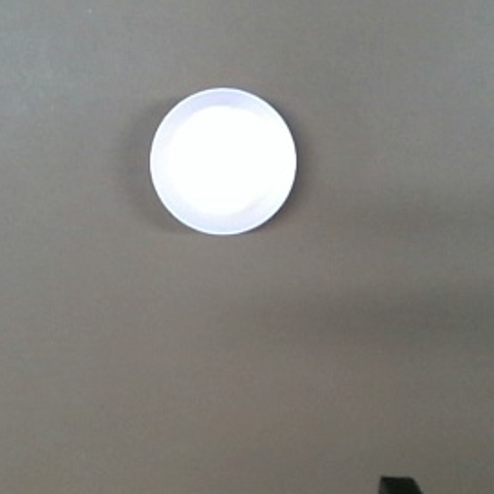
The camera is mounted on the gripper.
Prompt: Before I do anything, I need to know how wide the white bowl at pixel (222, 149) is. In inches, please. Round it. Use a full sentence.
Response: The white bowl at pixel (222, 149) has a width of 5 in.

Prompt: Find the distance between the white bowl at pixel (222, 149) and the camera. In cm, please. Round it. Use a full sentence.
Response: The estimated depth of the white bowl at pixel (222, 149) from the camera is 62 cm.

